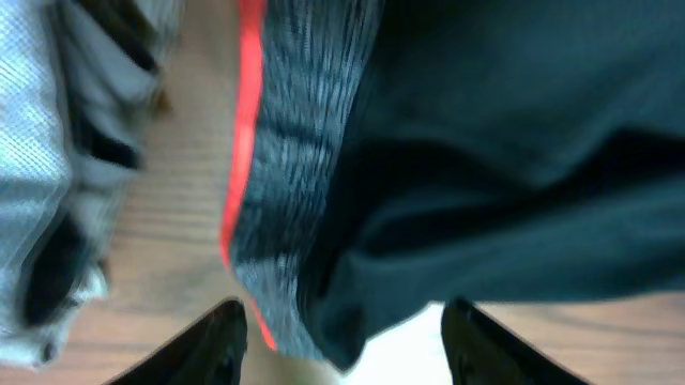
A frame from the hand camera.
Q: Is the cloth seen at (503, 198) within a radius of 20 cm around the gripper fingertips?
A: yep
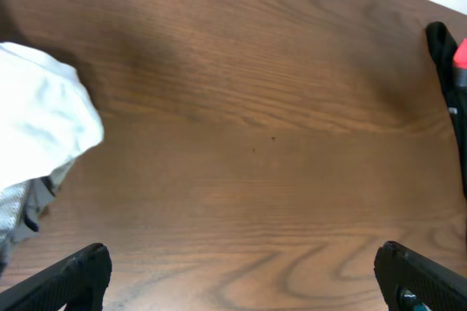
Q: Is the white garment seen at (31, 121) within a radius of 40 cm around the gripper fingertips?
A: yep
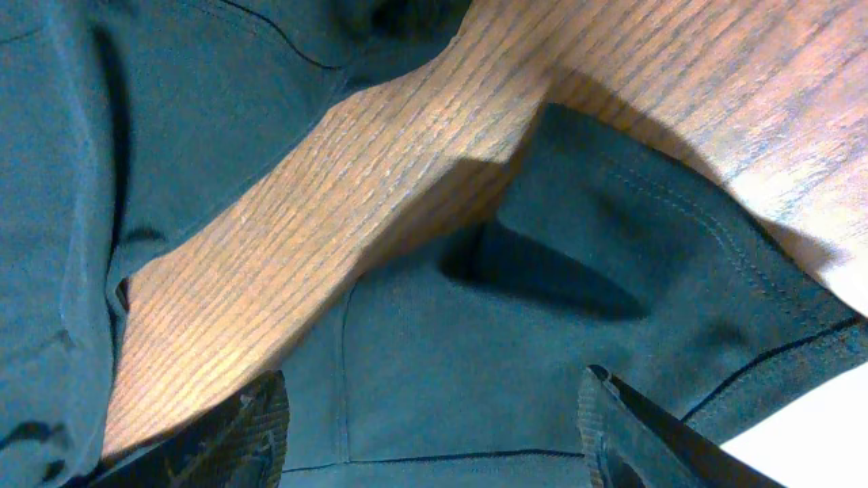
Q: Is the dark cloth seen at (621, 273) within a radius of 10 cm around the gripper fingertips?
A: yep
